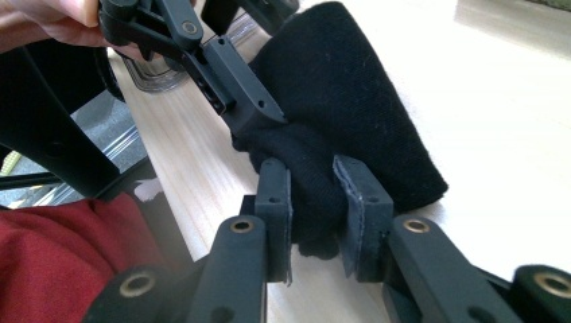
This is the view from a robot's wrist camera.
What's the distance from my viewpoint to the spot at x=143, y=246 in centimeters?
It's 23.1 centimetres away.
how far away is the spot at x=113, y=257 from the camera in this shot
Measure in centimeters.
Roughly 21.1 centimetres from the viewpoint.
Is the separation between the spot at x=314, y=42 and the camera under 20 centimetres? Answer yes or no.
yes
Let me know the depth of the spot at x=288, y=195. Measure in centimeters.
That's 7.1 centimetres.
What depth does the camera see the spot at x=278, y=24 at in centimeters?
Maybe 14.3 centimetres.
